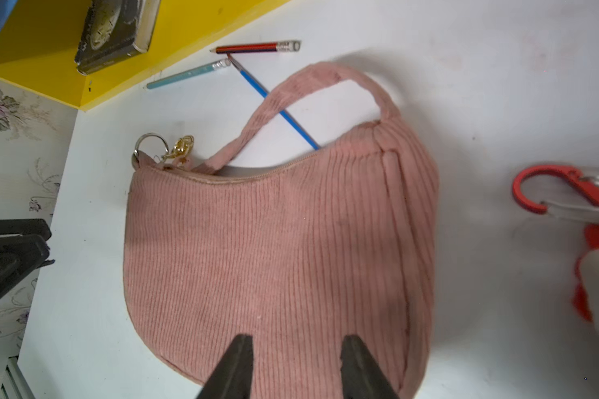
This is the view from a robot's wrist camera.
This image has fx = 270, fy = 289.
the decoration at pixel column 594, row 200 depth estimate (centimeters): 10.6
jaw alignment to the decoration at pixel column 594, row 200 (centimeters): right 11.8, up 3.8
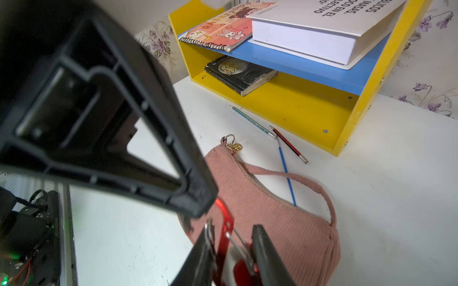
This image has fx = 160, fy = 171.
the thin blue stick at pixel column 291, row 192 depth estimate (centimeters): 28.9
